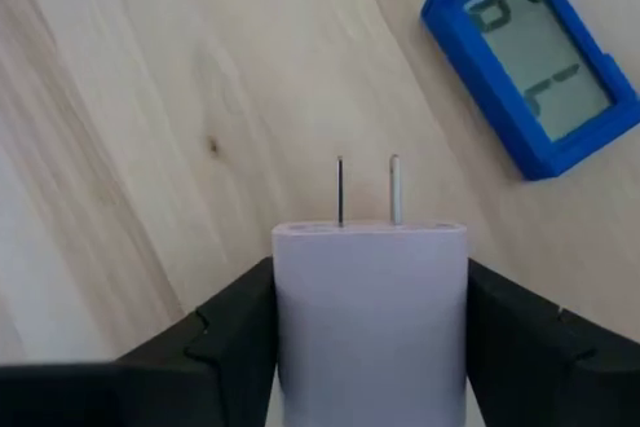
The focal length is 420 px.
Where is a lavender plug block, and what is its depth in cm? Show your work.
Position in the image: (369, 317)
Edge pixels: (277, 300), (466, 295)
Size in pixels = √((466 − 277)² + (300 − 295)²) = 189 px
Actual size ≈ 3.9 cm
Depth = focal length × actual size / size in pixels = 420 × 3.9 / 189 = 8.7 cm
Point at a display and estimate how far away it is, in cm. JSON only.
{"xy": [539, 79], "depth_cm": 11.6}
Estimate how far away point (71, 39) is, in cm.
12.5
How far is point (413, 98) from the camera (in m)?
0.13
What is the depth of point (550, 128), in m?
0.12
